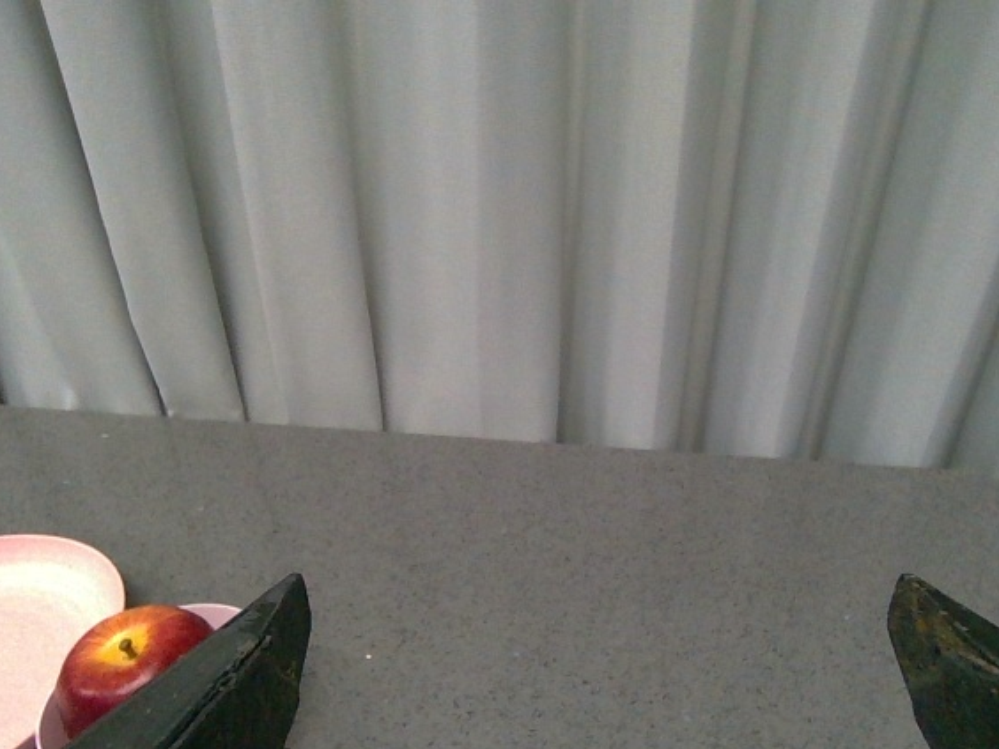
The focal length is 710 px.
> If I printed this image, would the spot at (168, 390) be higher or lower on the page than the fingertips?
Higher.
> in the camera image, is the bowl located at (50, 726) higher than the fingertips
No.
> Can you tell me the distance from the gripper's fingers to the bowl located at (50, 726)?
About 0.390m.
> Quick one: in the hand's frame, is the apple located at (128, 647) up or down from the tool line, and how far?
Down: 0.200m.
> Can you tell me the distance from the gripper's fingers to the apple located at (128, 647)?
About 0.339m.
